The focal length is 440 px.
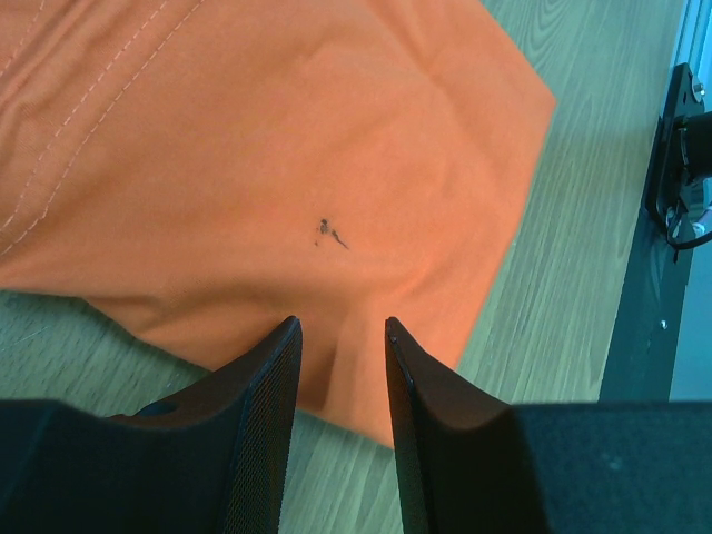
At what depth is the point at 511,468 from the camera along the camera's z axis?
0.038 meters

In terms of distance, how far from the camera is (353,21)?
171 mm

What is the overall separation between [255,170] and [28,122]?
61mm

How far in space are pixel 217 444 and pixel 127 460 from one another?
1.9cm

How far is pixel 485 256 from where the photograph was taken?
0.696ft

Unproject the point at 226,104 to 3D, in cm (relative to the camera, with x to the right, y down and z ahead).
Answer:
(-4.3, -5.4, 13.9)

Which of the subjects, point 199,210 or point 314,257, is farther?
point 314,257

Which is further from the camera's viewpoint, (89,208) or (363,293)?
(363,293)

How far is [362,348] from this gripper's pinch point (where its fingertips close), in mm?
24

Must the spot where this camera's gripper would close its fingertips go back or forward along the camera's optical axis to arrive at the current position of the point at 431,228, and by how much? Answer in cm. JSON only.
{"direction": "forward", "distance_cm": 4.3}

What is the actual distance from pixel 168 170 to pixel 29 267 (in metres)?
0.043

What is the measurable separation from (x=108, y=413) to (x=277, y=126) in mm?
105

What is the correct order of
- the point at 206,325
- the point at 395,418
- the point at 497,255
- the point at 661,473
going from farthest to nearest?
the point at 497,255
the point at 206,325
the point at 395,418
the point at 661,473

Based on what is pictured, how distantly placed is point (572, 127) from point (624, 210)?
0.101 meters

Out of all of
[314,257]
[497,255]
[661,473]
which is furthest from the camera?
[497,255]

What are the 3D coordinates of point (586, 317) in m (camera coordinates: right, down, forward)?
(0.165, 0.032, 0.314)

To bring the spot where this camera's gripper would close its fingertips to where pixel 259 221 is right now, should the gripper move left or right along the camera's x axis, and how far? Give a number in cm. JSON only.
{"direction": "left", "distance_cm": 2.7}

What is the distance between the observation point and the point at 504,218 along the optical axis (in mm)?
219

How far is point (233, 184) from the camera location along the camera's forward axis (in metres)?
0.138

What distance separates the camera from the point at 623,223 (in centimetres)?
36.2

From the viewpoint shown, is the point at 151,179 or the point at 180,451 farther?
the point at 151,179

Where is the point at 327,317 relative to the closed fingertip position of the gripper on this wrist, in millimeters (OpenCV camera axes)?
(-6, 0, 10)

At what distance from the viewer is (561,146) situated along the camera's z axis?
0.994ft

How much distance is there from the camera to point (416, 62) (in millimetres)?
195

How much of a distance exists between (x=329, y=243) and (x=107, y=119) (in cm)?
7.8

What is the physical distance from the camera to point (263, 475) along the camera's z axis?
9.4cm

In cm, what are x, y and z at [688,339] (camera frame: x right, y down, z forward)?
(33.6, 6.8, 44.0)
